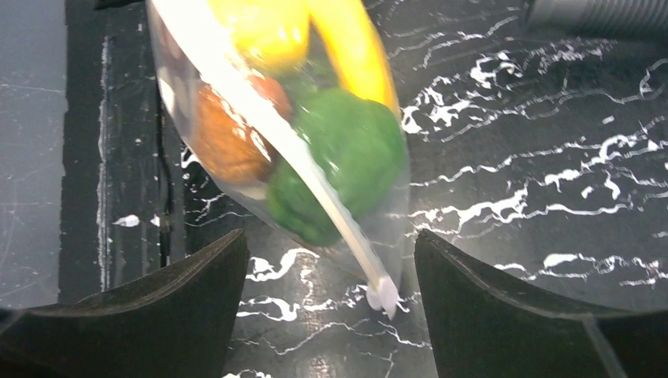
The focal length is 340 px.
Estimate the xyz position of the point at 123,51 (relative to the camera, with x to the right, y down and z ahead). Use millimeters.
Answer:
(-257, -172, 412)

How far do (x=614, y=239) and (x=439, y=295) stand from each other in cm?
25.6

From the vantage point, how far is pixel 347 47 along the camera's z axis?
20.3 centimetres

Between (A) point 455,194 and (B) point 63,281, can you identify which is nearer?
(A) point 455,194

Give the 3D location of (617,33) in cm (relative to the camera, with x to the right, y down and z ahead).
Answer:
(21.8, -12.2, 26.0)

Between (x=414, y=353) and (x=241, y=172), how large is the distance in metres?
0.213

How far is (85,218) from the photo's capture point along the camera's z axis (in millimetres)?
370

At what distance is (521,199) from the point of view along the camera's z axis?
29.9 centimetres

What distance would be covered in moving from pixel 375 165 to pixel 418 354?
0.618ft

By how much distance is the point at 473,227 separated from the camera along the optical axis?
0.301 meters

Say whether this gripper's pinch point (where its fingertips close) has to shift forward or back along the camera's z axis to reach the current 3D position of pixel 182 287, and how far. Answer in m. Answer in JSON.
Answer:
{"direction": "back", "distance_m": 0.062}

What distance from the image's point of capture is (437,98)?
0.331 metres

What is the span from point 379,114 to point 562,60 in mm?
235

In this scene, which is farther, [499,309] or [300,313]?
[300,313]

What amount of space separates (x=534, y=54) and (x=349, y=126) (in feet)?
0.815

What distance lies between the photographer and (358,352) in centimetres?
29.7

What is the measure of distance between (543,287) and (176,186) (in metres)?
0.364

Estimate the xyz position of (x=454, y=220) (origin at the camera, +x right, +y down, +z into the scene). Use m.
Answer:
(0.107, 0.025, 0.305)

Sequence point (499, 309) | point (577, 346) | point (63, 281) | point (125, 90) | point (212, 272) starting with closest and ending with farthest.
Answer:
point (577, 346), point (499, 309), point (212, 272), point (63, 281), point (125, 90)

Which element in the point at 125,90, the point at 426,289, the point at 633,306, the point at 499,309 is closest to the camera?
the point at 499,309

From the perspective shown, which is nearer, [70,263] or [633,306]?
[633,306]

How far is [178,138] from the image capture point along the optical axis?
37.5cm

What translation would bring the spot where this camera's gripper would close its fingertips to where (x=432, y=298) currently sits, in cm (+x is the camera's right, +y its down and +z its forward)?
(3.7, 1.9, -2.5)

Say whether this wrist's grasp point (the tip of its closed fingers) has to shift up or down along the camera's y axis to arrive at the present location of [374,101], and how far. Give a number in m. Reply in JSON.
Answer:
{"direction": "up", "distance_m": 0.073}

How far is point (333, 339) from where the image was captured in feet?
0.993

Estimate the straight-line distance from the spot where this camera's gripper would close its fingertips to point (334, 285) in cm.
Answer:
17.6

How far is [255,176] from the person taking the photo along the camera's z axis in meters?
0.193
